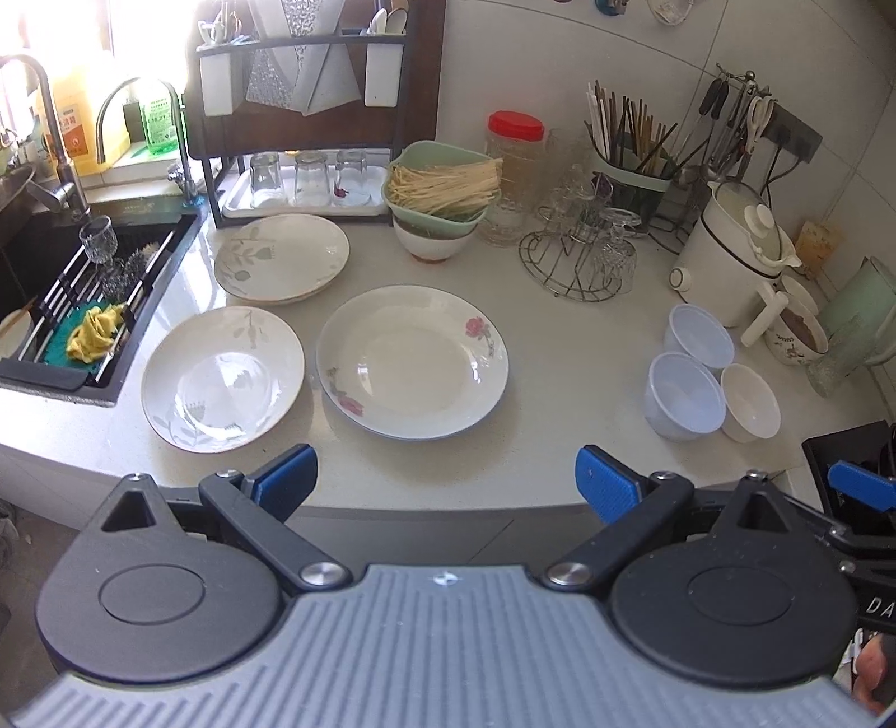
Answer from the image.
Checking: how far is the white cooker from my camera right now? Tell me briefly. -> Depth: 0.520 m.
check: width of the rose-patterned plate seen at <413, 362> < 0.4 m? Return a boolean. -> True
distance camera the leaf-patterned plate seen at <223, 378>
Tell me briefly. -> The camera is 0.420 m from the leaf-patterned plate seen at <223, 378>.
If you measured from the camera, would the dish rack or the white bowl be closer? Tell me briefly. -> The dish rack.
